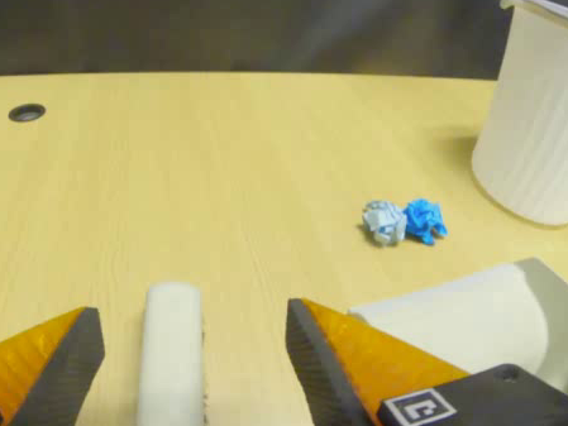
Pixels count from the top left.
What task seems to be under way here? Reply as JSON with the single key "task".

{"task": "clearing crumpled paper off a table, probably into the bin"}

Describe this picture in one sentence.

A gripper with orange and black fingers is above a light wooden table that holds two crumpled blue paper balls, a white bin and some pale objects close to the camera.

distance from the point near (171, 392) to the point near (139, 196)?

roughly 10.0 inches

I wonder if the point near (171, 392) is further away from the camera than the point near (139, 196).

No.

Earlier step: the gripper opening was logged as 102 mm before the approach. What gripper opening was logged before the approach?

The gripper opening was logged as 102 mm.

